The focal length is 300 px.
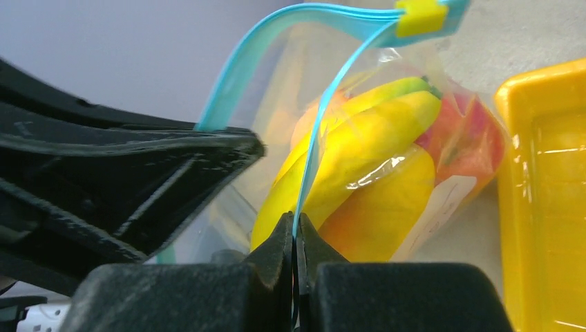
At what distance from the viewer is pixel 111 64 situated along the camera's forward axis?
17.38 inches

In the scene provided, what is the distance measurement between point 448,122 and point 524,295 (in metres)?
0.138

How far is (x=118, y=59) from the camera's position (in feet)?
1.456

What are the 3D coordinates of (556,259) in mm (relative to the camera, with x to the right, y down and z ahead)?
(207, 71, 238)

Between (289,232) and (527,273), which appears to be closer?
(289,232)

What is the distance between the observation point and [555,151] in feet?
0.818

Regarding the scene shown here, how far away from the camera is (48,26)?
0.387m

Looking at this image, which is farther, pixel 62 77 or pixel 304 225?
pixel 62 77

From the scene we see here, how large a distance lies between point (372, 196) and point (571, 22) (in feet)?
0.880

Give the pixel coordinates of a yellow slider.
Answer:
(420, 15)

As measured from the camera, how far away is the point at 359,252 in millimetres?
159

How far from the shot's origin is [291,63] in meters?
0.542

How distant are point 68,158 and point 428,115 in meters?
0.165

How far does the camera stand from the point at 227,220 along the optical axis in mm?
602

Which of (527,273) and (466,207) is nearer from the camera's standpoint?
(527,273)

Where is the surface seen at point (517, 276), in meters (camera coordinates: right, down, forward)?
(0.152, 0.073, 0.205)

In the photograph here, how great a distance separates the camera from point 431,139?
164 mm

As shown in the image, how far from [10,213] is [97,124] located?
0.044 meters
